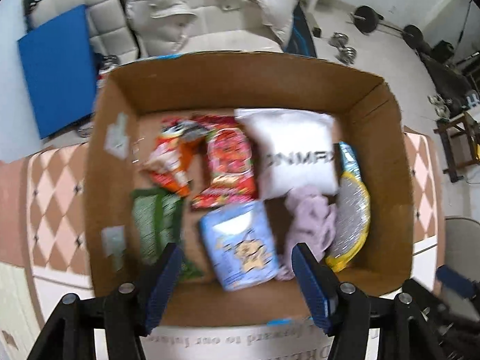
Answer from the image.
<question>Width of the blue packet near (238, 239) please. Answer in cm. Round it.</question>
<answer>About 7 cm across.</answer>
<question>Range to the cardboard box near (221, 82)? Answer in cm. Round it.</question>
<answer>I'd estimate 22 cm.</answer>
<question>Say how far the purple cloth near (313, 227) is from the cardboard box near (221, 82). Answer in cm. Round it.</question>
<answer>Somewhere around 19 cm.</answer>
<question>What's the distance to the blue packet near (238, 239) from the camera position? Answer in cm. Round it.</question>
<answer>It's 22 cm away.</answer>
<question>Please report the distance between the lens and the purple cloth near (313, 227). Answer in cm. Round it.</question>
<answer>21 cm or so.</answer>
